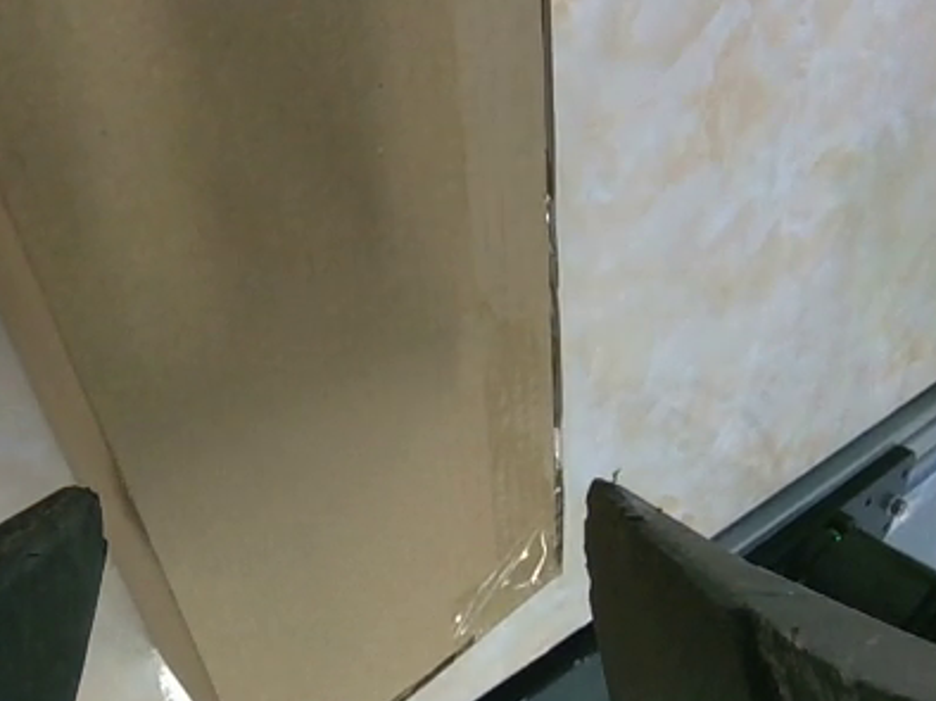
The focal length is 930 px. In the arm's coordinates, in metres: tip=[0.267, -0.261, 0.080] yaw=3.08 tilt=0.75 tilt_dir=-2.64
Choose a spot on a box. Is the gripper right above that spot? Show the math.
Box: pixel (217, 67)
Spot straight below the gripper: (288, 472)
Error right in the picture ≈ -0.010 m
Error up in the picture ≈ 0.068 m
Picture right, in the arm's axes = (cos(yaw), sin(yaw)) = (cos(3.08), sin(3.08)) = (-0.998, 0.062)
Picture up, in the arm's axes = (-sin(yaw), cos(yaw)) = (-0.062, -0.998)
Move = error right * picture right + error up * picture up = -0.010 * (-0.998, 0.062) + 0.068 * (-0.062, -0.998) = (0.006, -0.068) m
Target = tip + move = (0.267, -0.261) + (0.006, -0.068) = (0.273, -0.329) m
Length of the move = sqrt(0.006^2 + (-0.068)^2) = 0.068 m
Lined up (within 0.02 m)? 0.068 >= 0.02, so no
